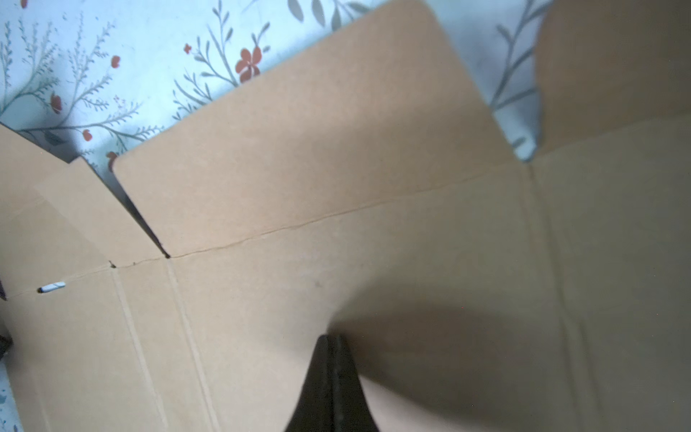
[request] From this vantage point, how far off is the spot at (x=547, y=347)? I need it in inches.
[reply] 2.8
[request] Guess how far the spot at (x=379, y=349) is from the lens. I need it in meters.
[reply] 0.090
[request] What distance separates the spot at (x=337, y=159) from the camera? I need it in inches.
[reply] 3.3
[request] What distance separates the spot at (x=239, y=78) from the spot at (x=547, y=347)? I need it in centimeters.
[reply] 13.5
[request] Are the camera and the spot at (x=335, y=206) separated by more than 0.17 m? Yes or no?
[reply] No.
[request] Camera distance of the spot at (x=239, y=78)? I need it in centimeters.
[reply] 9.7
